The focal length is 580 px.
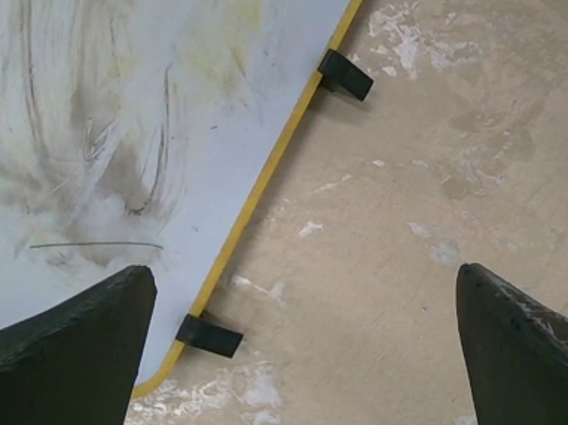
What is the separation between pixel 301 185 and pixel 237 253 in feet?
0.17

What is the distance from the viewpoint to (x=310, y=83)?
0.966ft

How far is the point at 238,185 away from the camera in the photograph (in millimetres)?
289

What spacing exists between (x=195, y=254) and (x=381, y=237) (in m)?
0.10

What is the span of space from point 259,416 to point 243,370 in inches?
1.00

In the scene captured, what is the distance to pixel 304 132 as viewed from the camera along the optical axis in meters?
0.32

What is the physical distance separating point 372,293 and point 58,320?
223 millimetres

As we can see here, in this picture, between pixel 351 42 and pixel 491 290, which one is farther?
pixel 351 42

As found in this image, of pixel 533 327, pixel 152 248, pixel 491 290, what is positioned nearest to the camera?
pixel 533 327

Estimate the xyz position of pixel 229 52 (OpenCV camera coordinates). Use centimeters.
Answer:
(-2.6, -7.6, 27.4)

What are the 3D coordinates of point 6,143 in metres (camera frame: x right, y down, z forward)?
(-0.112, -0.028, 0.242)

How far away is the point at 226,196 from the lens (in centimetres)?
28.7

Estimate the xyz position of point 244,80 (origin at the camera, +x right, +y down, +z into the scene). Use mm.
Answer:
(-19, -64, 280)

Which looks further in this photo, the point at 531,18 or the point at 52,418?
the point at 531,18

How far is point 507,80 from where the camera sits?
311 millimetres

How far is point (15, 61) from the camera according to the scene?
23.8 cm

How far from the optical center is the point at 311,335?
312 millimetres

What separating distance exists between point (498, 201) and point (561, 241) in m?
0.04

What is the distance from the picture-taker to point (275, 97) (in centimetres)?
28.8

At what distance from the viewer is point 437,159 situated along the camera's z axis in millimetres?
311

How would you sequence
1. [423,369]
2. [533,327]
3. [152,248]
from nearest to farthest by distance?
[533,327] < [152,248] < [423,369]

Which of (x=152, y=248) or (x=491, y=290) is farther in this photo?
(x=152, y=248)

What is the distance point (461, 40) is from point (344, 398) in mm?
207
